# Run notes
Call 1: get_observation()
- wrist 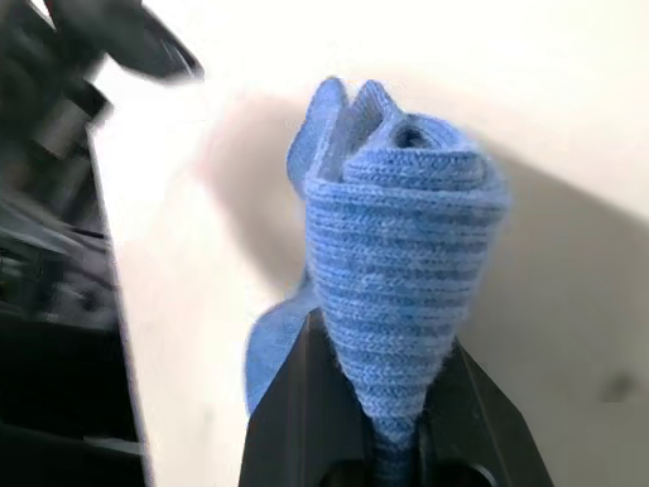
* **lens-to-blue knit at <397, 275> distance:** 2.3 inches
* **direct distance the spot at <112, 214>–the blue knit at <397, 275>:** 15.0 inches
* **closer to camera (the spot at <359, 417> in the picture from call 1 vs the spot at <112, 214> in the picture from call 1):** the spot at <359, 417> in the picture from call 1
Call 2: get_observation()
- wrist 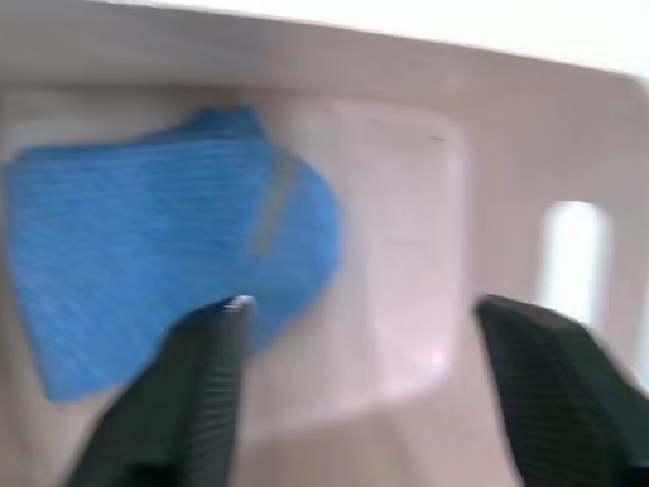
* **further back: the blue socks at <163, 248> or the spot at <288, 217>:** the spot at <288, 217>
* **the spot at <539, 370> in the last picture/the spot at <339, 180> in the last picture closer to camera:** the spot at <539, 370> in the last picture
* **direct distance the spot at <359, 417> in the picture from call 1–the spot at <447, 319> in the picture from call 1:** 0.6 inches
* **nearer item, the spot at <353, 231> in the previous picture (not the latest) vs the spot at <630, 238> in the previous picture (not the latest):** the spot at <353, 231> in the previous picture (not the latest)
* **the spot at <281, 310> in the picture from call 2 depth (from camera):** 7.6 inches
